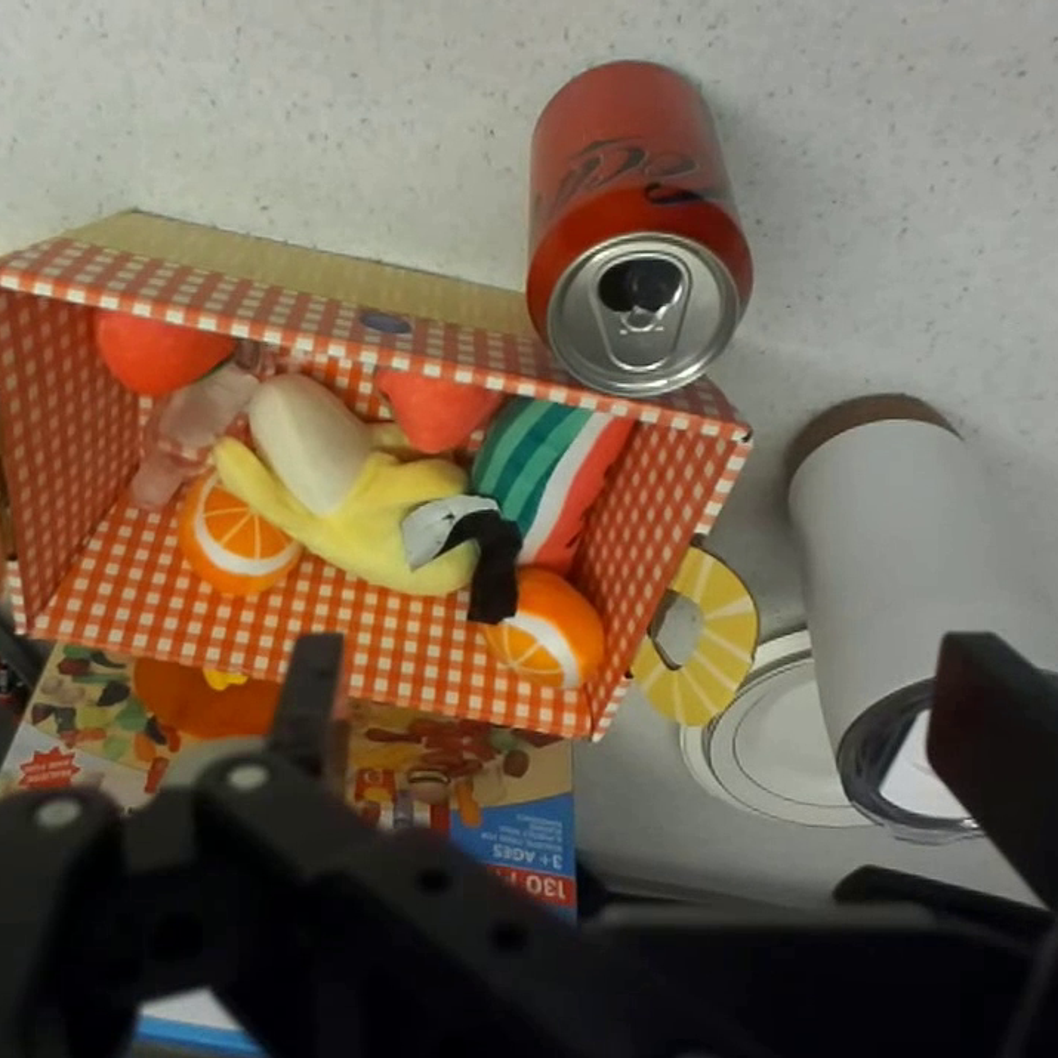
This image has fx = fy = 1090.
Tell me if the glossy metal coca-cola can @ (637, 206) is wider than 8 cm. no
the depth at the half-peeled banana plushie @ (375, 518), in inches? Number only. 17.7
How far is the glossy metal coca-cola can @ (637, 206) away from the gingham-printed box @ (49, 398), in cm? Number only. 23.5
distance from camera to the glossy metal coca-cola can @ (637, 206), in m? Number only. 0.289
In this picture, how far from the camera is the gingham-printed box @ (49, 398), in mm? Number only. 411
